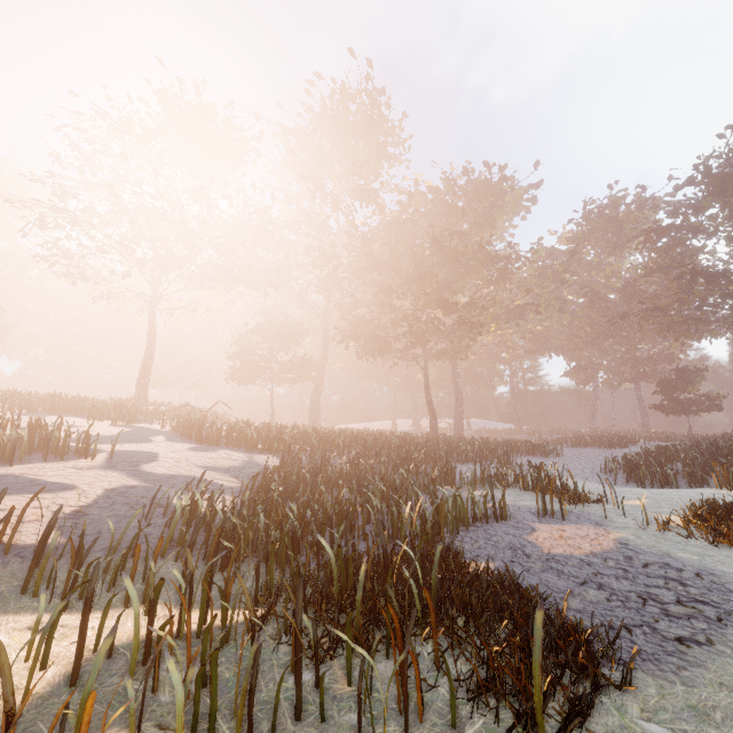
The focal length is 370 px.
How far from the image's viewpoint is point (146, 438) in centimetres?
1788

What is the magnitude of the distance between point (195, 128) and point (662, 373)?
2447 inches

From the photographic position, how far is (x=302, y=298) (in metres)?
41.9

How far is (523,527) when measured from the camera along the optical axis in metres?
9.31

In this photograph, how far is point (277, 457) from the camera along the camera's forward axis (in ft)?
59.2

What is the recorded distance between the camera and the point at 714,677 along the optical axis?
364cm

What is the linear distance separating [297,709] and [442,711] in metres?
1.34

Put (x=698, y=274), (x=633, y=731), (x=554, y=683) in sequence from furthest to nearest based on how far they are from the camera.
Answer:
(x=698, y=274) → (x=554, y=683) → (x=633, y=731)

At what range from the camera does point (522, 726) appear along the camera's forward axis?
125 inches

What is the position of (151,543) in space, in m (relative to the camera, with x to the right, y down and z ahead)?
(-4.22, 3.47, 7.20)

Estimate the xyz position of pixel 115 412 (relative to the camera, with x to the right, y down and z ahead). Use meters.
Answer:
(-14.58, 2.69, 21.25)

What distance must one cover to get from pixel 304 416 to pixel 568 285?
142 feet

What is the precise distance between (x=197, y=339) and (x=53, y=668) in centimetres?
5928

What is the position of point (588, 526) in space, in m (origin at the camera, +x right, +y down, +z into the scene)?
(5.51, 3.97, 9.11)

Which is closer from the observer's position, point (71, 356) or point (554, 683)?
point (554, 683)

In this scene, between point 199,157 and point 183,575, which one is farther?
point 199,157

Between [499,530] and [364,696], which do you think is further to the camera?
[499,530]

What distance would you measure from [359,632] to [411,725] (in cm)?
126

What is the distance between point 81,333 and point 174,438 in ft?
181

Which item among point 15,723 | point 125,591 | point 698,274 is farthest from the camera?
point 698,274

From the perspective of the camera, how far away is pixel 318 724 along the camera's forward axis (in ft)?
10.9

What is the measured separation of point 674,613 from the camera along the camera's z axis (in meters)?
4.87

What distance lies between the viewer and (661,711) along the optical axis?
3.25 metres
